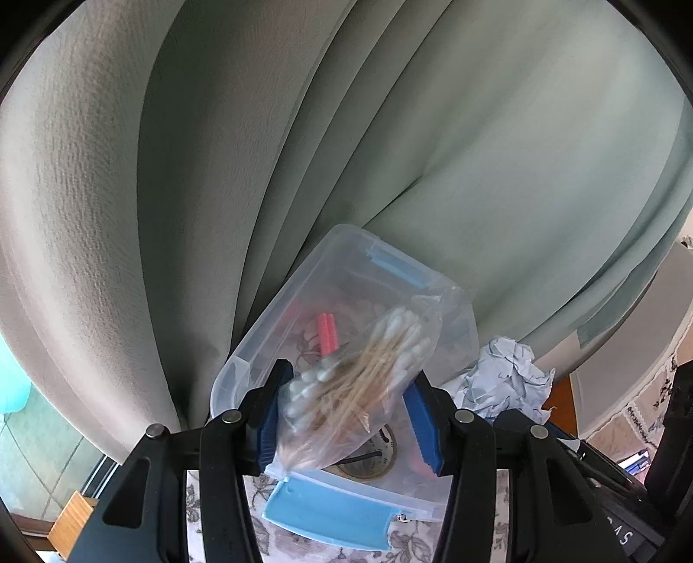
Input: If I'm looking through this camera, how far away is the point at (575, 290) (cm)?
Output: 34.4 cm
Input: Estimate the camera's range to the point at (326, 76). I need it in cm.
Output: 18.0 cm
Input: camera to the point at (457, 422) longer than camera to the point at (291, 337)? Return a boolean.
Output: False
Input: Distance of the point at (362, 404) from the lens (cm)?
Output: 8.3 cm
